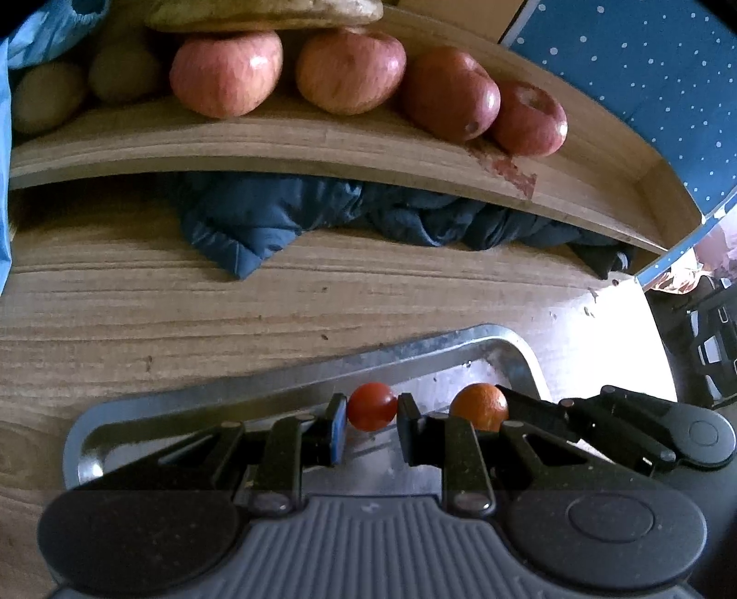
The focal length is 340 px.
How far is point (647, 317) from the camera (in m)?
0.307
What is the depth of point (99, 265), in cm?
14.7
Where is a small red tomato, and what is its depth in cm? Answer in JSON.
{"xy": [372, 404], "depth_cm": 13.0}
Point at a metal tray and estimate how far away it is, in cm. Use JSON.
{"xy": [119, 431], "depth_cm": 11.8}
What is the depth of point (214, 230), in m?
0.171
